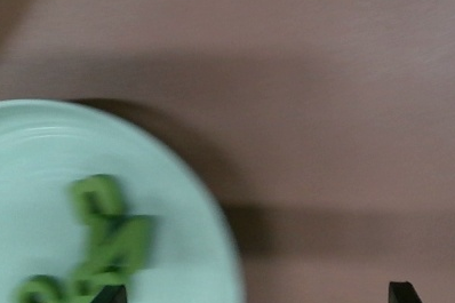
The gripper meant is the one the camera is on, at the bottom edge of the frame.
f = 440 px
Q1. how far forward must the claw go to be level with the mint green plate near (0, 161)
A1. 7.6 cm

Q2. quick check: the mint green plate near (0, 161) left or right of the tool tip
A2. Left

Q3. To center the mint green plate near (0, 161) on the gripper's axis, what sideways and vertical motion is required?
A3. Left by 14.2 cm and up by 3.4 cm

